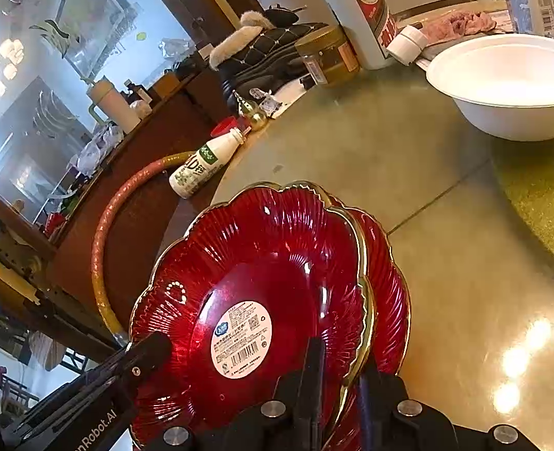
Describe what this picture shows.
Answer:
A robot gripper is at shiny red scalloped dishes with gold rims, beside a table with a bowl and other household items, in a cluttered room.
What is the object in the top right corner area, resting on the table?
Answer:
A white bowl
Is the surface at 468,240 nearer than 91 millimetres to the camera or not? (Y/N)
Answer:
N
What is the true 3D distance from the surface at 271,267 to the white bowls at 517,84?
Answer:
Roughly 277 millimetres
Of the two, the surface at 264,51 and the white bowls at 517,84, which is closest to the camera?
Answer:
The white bowls at 517,84
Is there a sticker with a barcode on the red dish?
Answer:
Yes, there is.
